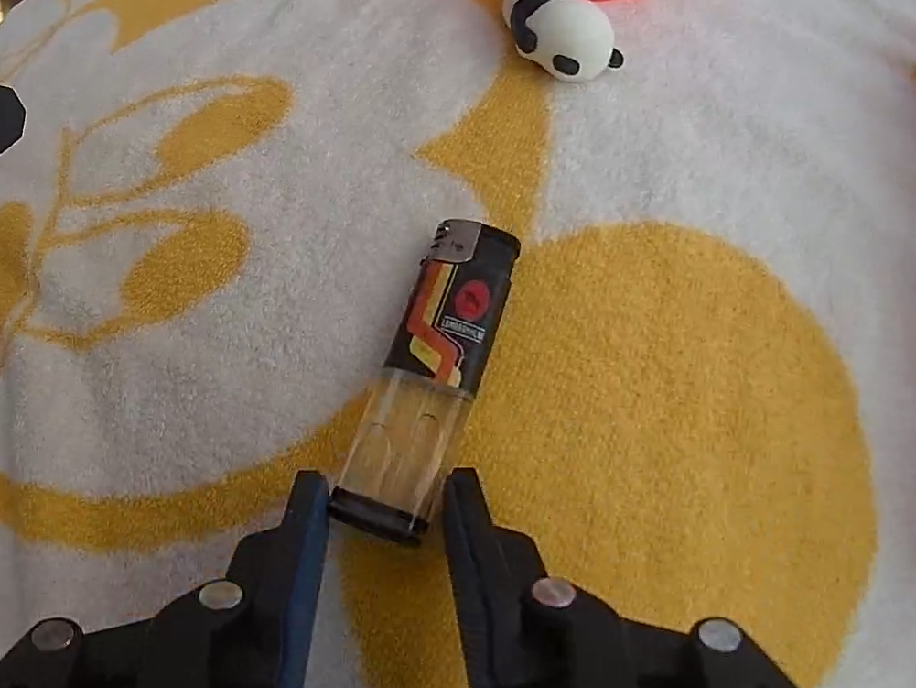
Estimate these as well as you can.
Question: Sweeping the lighter away from the panda toy means moving it which way in the image, right or left?
Answer: left

Question: If I drag the lighter straight away from the panda toy, which way does it move in the image, left or right?
Answer: left

